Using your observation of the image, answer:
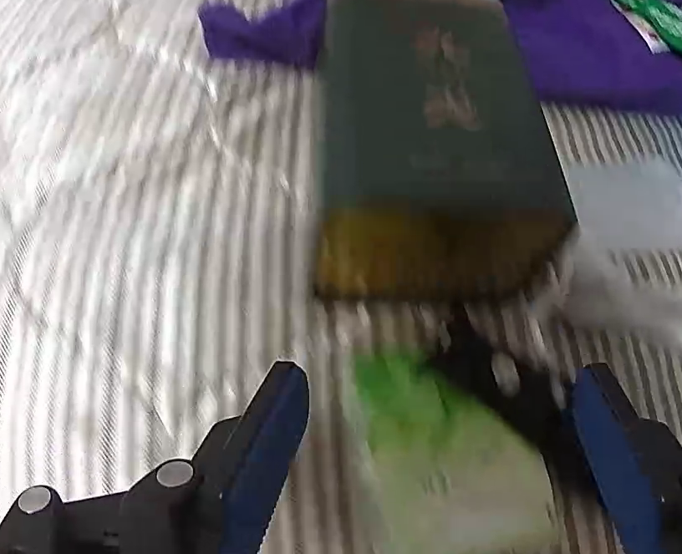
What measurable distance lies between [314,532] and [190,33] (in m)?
0.247

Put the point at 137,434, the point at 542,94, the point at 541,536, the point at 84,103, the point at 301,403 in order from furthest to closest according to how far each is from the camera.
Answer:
the point at 542,94 > the point at 84,103 > the point at 137,434 > the point at 541,536 > the point at 301,403

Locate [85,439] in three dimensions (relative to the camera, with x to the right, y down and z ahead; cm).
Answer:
(-9.2, 5.7, 15.8)

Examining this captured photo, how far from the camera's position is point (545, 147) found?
153 mm

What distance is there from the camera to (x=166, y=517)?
7.0 centimetres

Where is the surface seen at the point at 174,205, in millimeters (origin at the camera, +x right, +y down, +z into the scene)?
(-70, -28, 204)

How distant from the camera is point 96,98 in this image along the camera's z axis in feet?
0.736

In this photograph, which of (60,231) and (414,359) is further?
(60,231)

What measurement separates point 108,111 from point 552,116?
0.231 m

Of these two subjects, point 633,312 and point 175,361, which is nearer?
point 175,361

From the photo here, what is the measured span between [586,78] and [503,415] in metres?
0.189

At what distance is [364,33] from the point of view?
0.554ft

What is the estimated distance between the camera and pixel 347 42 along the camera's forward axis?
167 millimetres

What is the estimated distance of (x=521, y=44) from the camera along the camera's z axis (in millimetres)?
222

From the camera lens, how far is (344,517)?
157 mm

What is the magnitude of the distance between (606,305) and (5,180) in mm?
277

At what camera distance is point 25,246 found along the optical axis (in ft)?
0.613

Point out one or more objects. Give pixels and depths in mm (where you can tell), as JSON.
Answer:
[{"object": "cloth", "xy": [582, 36]}, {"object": "green tissue pack", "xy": [458, 487], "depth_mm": 142}]
